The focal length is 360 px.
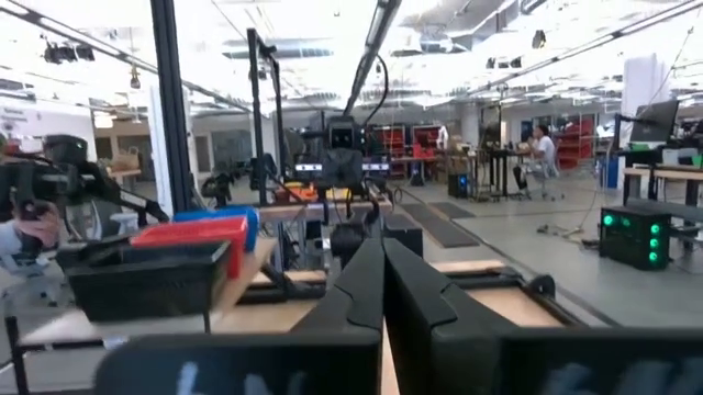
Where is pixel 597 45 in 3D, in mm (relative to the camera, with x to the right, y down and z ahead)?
(3017, -1847, 4345)

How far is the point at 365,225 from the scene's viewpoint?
0.819 meters

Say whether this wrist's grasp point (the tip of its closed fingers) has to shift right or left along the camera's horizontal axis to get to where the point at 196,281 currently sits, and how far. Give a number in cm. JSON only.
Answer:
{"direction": "left", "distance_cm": 18.5}

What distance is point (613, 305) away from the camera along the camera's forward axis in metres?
2.226

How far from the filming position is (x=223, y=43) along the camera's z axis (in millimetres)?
4084

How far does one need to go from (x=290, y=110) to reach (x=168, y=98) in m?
3.853

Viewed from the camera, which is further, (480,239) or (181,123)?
(480,239)

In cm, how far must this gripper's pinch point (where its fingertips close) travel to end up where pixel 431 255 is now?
306.6

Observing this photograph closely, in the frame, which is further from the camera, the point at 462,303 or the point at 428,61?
the point at 428,61

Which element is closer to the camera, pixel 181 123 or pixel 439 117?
pixel 181 123

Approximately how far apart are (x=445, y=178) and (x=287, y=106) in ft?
7.686

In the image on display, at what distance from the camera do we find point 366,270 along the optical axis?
0.265 ft

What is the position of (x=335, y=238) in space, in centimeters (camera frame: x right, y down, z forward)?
(-3.8, 9.9, 80.9)

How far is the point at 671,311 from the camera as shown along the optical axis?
2149 millimetres

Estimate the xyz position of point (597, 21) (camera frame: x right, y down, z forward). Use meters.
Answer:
(2.837, -2.017, 4.086)

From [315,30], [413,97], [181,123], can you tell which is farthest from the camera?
[413,97]

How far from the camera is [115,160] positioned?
406.6cm

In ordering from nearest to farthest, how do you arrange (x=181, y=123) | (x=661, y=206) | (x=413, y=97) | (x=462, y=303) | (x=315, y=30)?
(x=462, y=303)
(x=181, y=123)
(x=661, y=206)
(x=315, y=30)
(x=413, y=97)

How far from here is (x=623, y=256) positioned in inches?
118.48

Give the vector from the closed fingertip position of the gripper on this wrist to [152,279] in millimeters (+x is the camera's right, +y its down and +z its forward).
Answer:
(-231, 74, 280)

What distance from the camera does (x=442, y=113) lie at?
15.790ft

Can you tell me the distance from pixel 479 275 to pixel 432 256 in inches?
87.32

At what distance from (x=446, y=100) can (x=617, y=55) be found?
217.5 cm

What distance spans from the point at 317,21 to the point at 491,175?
9.735 ft

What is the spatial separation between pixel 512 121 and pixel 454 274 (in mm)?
4553

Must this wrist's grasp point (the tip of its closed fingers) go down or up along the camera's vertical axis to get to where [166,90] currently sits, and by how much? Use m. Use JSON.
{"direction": "up", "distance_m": 0.253}

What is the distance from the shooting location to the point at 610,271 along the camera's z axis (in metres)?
2.746
